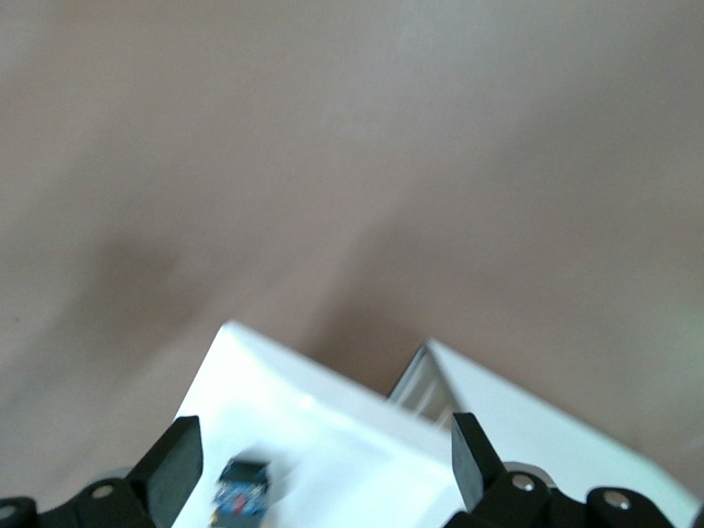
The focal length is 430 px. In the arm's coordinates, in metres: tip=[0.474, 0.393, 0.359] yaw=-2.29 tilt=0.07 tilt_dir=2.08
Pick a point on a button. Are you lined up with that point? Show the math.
Button: at (243, 488)
Going straight down, the gripper lands at: (350, 260)
Gap right in the picture ≈ -0.075 m
Gap up in the picture ≈ -0.134 m
Picture right, in the arm's axes = (cos(yaw), sin(yaw)) = (cos(-2.29), sin(-2.29)) = (-0.659, -0.752)
Picture up, in the arm's axes = (-sin(yaw), cos(yaw)) = (0.752, -0.659)
Move = gap right · picture right + gap up · picture up = -0.075 · (-0.659, -0.752) + (-0.134) · (0.752, -0.659) = (-0.051, 0.145) m
New position = tip + move = (0.474, 0.393) + (-0.051, 0.145) = (0.423, 0.538) m
Distance to move = √((-0.051)² + 0.145²) = 0.154 m
Lined up (within 0.02 m)? 0.154 ≥ 0.02, so no
